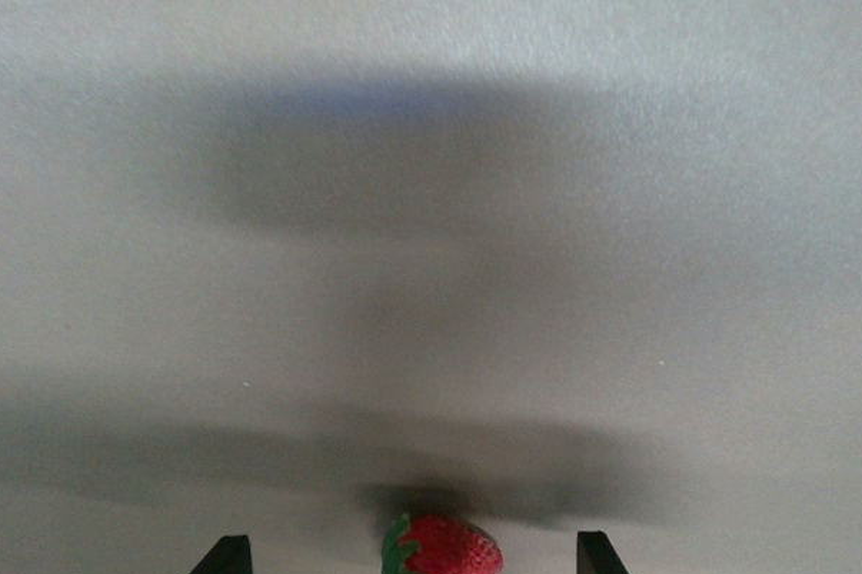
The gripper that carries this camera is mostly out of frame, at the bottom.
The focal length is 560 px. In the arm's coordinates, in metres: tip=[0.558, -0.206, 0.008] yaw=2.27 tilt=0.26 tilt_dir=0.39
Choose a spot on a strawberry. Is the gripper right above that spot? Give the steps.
Strawberry: pixel (441, 560)
Spot straight below the gripper: (416, 546)
Offset right in the picture ≈ 0.008 m
Offset up in the picture ≈ 0.001 m
Picture right, in the arm's axes = (cos(yaw), sin(yaw)) = (cos(2.27), sin(2.27)) = (-0.644, 0.765)
Picture up, in the arm's axes = (-sin(yaw), cos(yaw)) = (-0.765, -0.644)
Move = offset right · picture right + offset up · picture up = 0.008 · (-0.644, 0.765) + 0.001 · (-0.765, -0.644) = (-0.006, 0.005) m
Target = tip + move = (0.558, -0.206) + (-0.006, 0.005) = (0.552, -0.201) m
Length of the move = √((-0.006)² + 0.005²) = 0.008 m
Lined up (within 0.02 m)? 0.008 < 0.02, so yes
